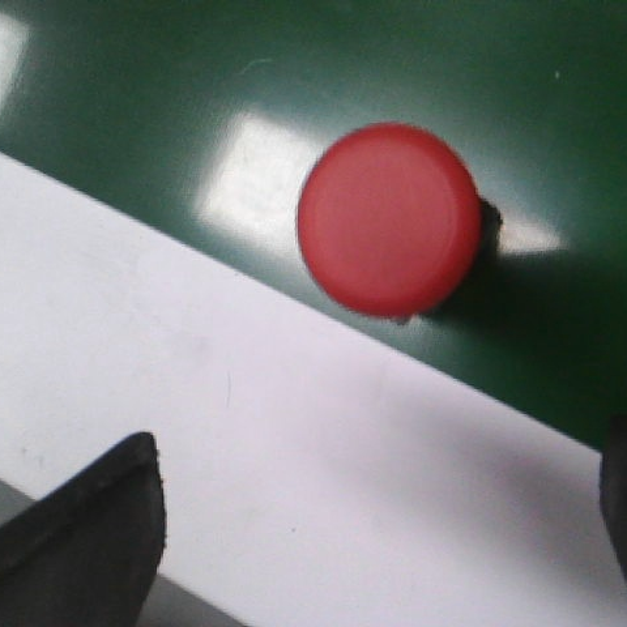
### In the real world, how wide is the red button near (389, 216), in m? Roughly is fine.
My estimate is 0.03 metres.

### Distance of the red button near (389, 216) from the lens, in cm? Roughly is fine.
Around 10 centimetres.

